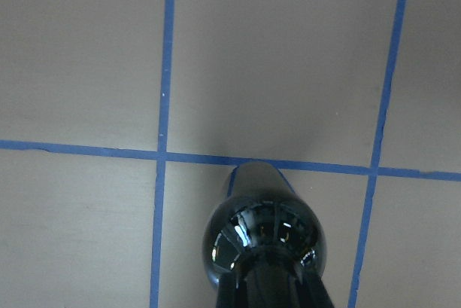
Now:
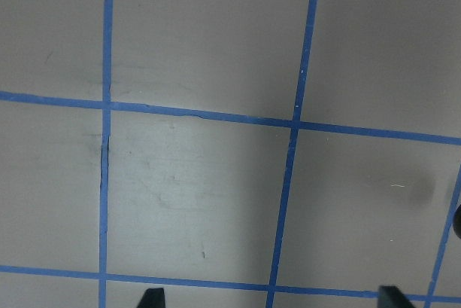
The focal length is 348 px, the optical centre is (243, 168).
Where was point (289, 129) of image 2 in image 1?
[154, 161]
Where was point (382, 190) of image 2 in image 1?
hidden
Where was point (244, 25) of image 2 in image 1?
[89, 43]
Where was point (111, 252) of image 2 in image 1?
out of view
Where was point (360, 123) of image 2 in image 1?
[238, 153]
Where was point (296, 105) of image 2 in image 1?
[160, 134]
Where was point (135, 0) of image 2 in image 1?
out of view
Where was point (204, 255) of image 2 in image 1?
out of view
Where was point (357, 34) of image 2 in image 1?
[223, 50]
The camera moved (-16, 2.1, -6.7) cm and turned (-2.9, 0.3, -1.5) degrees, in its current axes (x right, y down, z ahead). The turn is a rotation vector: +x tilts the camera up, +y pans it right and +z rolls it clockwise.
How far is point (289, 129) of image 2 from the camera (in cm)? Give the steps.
Match in image 1: (154, 161)
Lens distortion: small
Corrected for the turn = (154, 161) rotated by (2.9, -0.3, 1.5) degrees = (152, 141)
Shift in x = 152 - 289 = -137 px
Pixels from centre = 152 - 243 = -91 px
Depth = (focal length * move right - pixels from centre * move ahead) / shift = (348 * (-16) - (-91) * (-6.7)) / (-137) = (-5568 - 609.7) / (-137) = -6177.7 / (-137) = 45.1 cm
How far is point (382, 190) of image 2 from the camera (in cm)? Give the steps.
Match in image 1: hidden, so can't triangulate
Depth ≈ 48.0 cm
